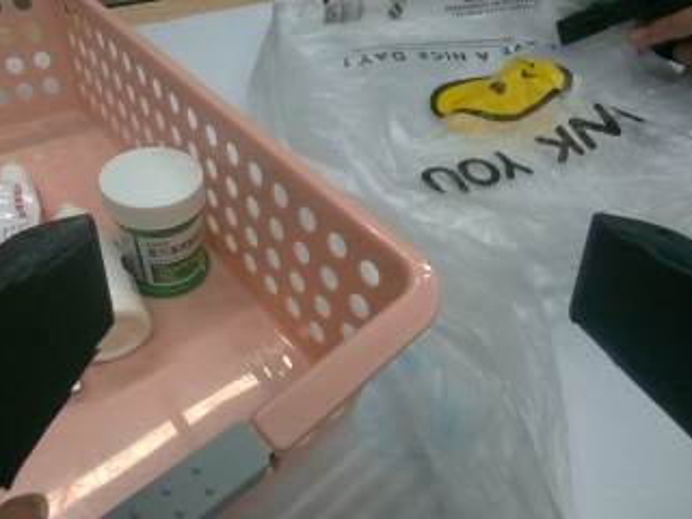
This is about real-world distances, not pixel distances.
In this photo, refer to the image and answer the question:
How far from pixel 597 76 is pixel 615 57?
0.078 ft

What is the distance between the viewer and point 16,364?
6.0cm

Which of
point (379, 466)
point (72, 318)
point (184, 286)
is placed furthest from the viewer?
point (184, 286)

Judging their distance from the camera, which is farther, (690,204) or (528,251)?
(690,204)

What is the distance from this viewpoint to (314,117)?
0.326 metres

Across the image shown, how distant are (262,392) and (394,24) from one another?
0.374 meters

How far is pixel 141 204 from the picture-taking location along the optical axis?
17.1 cm

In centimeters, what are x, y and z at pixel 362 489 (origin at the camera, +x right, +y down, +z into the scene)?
(0.5, 8.1, 16.5)

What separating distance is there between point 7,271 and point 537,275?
0.795 feet

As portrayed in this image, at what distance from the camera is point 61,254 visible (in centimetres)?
7.0

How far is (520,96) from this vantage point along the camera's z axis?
373 millimetres

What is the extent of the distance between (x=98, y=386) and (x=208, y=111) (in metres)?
0.116

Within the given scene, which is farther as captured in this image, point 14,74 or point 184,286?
point 14,74

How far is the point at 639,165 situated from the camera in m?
0.348

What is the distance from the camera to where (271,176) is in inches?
6.48

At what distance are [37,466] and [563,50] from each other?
496 mm

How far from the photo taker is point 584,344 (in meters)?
0.226

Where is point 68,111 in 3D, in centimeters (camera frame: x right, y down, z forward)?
(-18.0, -9.6, 29.0)

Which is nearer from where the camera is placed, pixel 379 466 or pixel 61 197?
pixel 379 466

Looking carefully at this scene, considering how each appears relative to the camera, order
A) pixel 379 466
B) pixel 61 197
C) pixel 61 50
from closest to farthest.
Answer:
pixel 379 466, pixel 61 197, pixel 61 50

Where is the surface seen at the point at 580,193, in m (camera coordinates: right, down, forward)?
(0.151, -0.043, 0.312)

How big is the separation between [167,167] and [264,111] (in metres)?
0.155

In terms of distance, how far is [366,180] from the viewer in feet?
0.950
